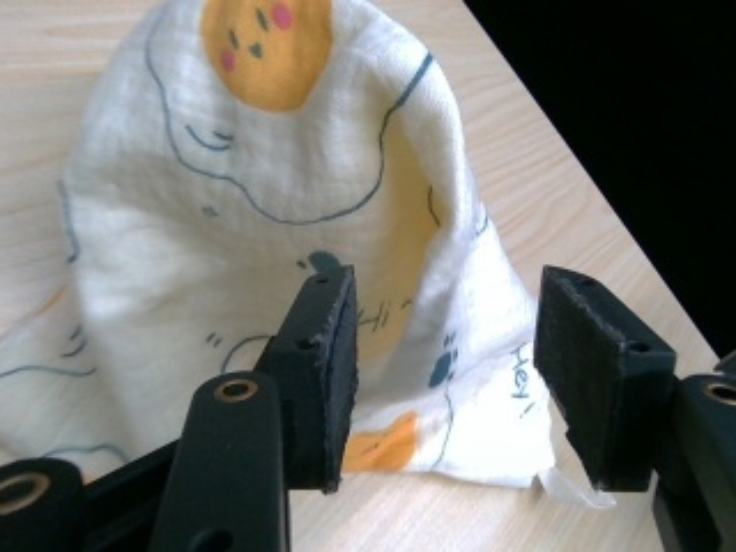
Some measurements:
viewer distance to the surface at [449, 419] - 19.1 cm
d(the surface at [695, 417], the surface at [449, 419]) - 13.7 cm
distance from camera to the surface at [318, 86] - 11.7 cm
